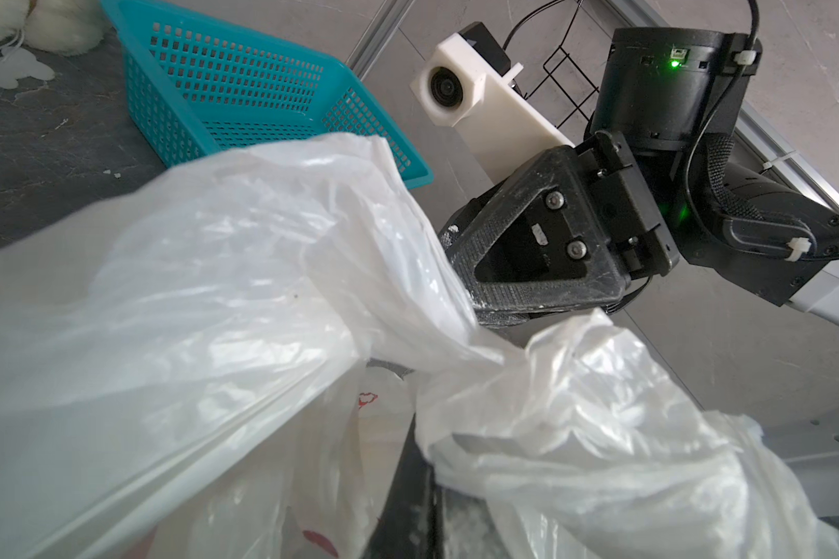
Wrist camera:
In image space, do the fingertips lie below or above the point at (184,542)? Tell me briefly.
The fingertips appear above the point at (184,542) in the photo.
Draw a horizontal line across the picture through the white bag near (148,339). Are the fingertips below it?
Yes.
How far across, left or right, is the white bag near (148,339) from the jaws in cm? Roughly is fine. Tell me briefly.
4 centimeters to the left, approximately.
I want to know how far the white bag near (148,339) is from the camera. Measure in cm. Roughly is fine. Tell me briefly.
It's about 5 centimeters away.
